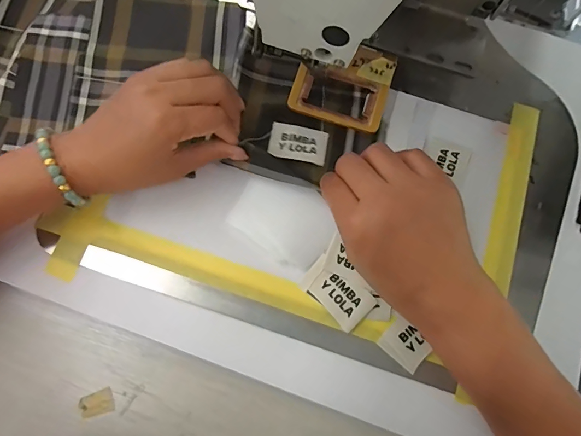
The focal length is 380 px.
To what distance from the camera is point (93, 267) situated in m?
0.30

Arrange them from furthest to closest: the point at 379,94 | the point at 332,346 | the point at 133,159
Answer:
the point at 379,94 > the point at 332,346 > the point at 133,159

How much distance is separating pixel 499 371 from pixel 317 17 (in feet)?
0.78

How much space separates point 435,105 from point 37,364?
40.6cm

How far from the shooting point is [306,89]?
33.0 cm

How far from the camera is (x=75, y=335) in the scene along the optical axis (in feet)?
0.99

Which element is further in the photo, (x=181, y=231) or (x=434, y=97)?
(x=434, y=97)

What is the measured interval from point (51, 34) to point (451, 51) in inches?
14.26

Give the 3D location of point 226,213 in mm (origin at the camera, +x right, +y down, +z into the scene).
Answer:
(-55, -4, 320)

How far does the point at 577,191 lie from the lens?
0.34 meters

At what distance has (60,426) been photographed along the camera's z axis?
28.7cm

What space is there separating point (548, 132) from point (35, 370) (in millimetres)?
485

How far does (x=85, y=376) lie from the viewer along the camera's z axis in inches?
11.74

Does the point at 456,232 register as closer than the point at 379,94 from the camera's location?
Yes

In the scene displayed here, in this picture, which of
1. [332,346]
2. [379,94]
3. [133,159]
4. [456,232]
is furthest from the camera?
[379,94]

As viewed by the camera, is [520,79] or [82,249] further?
[520,79]

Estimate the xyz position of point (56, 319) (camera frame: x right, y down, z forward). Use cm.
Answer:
(-19.1, 8.2, 30.5)

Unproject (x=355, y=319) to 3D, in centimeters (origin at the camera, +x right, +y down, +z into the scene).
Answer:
(5.0, 7.8, 29.7)

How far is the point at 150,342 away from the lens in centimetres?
31.0

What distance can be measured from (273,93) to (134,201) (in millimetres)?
155

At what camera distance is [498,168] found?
1.111 feet

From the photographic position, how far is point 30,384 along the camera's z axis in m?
0.29

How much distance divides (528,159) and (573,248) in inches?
3.28
